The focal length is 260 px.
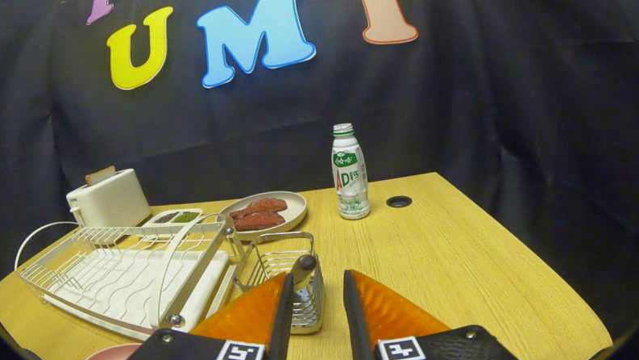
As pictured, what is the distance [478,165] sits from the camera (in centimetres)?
68.1

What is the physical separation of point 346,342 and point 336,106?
574 mm

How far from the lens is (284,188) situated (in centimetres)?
70.8

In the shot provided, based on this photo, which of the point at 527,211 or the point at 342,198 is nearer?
the point at 342,198

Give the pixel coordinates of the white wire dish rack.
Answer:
(132, 271)

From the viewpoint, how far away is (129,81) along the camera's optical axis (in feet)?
2.10

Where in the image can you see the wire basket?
(310, 310)

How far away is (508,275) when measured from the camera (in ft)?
0.78

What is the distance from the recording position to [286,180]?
2.298 ft

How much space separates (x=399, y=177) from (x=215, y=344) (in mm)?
656

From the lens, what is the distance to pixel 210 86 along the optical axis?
0.64 metres

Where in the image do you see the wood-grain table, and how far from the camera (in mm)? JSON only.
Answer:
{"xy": [454, 259], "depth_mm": 301}

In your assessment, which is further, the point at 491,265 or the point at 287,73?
the point at 287,73

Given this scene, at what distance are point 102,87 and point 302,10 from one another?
74.4 cm

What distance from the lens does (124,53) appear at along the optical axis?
0.61 m

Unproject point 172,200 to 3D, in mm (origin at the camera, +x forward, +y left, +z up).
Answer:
(751, 468, -79)

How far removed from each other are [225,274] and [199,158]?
47.9cm

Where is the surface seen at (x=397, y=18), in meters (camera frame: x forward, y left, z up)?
(0.549, -0.208, 0.486)

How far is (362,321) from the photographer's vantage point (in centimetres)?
9.1

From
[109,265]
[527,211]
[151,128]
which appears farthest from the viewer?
[151,128]
